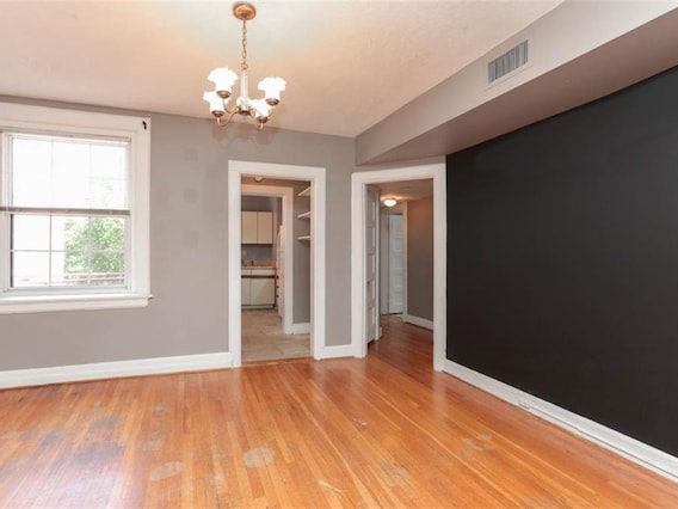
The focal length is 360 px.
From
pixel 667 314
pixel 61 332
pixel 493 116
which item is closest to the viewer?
pixel 667 314

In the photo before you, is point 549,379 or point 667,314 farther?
point 549,379

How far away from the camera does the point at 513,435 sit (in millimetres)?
2486

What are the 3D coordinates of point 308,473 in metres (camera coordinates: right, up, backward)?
(-0.17, -1.22, -1.98)

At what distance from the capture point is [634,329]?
7.35 ft

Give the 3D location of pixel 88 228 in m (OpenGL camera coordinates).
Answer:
(-2.40, 0.25, -3.31)

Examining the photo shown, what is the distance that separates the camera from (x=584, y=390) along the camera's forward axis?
2497 mm

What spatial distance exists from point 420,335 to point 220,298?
3.19 meters

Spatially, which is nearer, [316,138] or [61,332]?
[61,332]

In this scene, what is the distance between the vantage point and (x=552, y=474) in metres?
2.06

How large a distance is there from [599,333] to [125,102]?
4186 mm

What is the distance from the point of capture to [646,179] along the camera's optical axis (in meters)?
2.17

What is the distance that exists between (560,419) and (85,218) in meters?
4.34

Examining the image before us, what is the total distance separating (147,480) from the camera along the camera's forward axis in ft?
6.12

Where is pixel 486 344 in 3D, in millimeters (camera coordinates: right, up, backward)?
(1341, -823, -3322)

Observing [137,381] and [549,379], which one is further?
[137,381]

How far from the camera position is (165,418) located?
2561 mm

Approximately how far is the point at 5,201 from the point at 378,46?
343 cm

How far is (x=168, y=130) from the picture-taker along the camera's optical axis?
3481 mm

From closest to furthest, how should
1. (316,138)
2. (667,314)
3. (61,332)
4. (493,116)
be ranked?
1. (667,314)
2. (493,116)
3. (61,332)
4. (316,138)

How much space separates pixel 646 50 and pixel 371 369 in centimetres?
320

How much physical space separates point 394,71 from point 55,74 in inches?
102

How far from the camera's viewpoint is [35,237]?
3.16m
